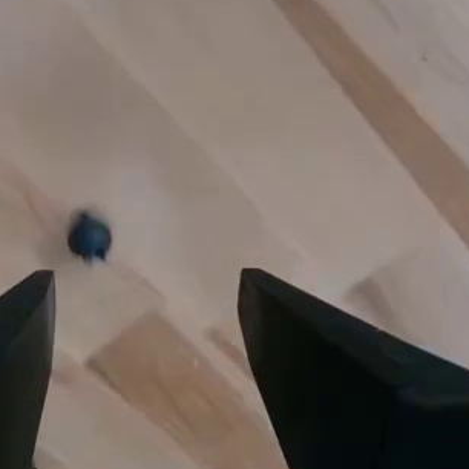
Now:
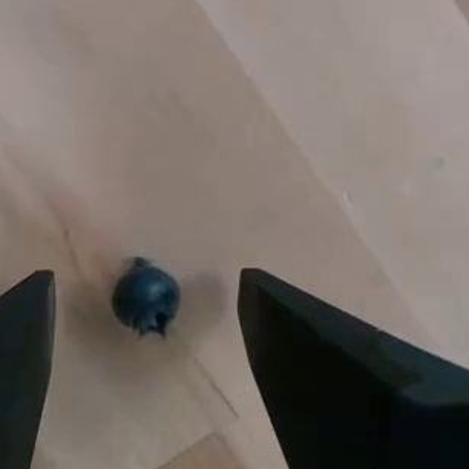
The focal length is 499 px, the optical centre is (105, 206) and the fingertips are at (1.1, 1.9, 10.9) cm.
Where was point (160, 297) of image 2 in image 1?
[98, 238]
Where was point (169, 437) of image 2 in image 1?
[118, 319]
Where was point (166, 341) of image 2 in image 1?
[106, 261]
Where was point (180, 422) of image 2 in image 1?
[126, 307]
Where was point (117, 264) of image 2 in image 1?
[68, 219]
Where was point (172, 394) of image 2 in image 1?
[117, 292]
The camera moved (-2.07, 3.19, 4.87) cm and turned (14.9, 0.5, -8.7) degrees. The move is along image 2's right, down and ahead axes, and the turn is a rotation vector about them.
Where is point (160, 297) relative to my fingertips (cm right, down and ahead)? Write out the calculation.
Match in image 1: (98, 238)
Lens distortion: small
With the camera's turn undone = (98, 238) rotated by (-14.9, -0.5, 8.7) degrees = (78, 371)
Shift in x = 78 - 160 = -82 px
Pixels from centre = 78 - 105 = -27 px
Depth = (focal length * move right - pixels from centre * move ahead) / shift = (499 * (-2.07) - (-27) * 4.87) / (-82) = (-1032.93 - (-131.49)) / (-82) = -901.44 / (-82) = 11.0 cm
Right of the camera = (x - centre x) * depth / focal length = (160 - 105) * 11.0 / 499 = 1.2 cm
Down from the camera = (y - centre y) * depth / focal length = (297 - 206) * 11.0 / 499 = 2.0 cm
Offset = (right, down, depth) - fingertips = (1.2, 2.0, 11.0) - (1.1, 1.9, 10.9) = (0.1, 0.1, 0.1) cm
Would the fingertips close on that exact spot? yes
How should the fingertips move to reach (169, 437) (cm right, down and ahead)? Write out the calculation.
Match in image 1: (118, 319)
Lens distortion: small
With the camera's turn undone = (118, 319) rotated by (-14.9, -0.5, 8.7) degrees = (85, 467)
Shift in x = 85 - 169 = -84 px
Pixels from centre = 85 - 105 = -20 px
Depth = (focal length * move right - pixels from centre * move ahead) / shift = (499 * (-2.07) - (-20) * 4.87) / (-84) = (-1032.93 - (-97.4)) / (-84) = -935.53 / (-84) = 11.1 cm
Right of the camera = (x - centre x) * depth / focal length = (169 - 105) * 11.1 / 499 = 1.4 cm
Down from the camera = (y - centre y) * depth / focal length = (437 - 206) * 11.1 / 499 = 5.1 cm
Offset = (right, down, depth) - fingertips = (1.4, 5.1, 11.1) - (1.1, 1.9, 10.9) = (0.3, 3.2, 0.2) cm
Would the fingertips close on that exact spot? no
